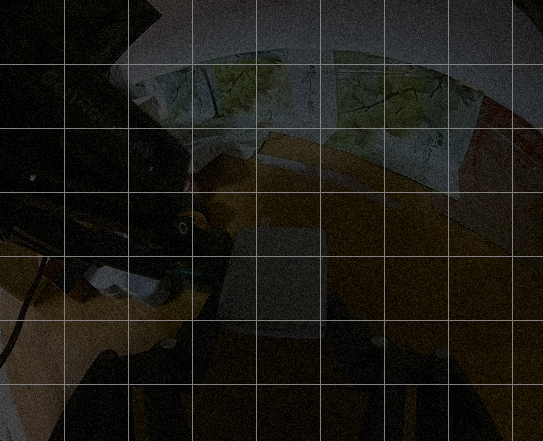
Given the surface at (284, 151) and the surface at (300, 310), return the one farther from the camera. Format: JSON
{"estimate": "surface at (284, 151)"}
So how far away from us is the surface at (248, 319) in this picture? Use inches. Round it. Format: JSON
{"estimate_in": 4}
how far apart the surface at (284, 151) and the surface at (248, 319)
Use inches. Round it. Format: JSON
{"estimate_in": 8}
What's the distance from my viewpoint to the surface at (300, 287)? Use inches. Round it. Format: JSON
{"estimate_in": 4}
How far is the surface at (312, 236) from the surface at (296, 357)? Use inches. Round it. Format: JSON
{"estimate_in": 3}
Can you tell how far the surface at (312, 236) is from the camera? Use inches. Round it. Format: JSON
{"estimate_in": 5}
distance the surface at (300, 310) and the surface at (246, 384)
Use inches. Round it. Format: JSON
{"estimate_in": 2}
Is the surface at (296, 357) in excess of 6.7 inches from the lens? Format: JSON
{"estimate": false}
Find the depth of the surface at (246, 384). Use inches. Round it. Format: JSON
{"estimate_in": 4}
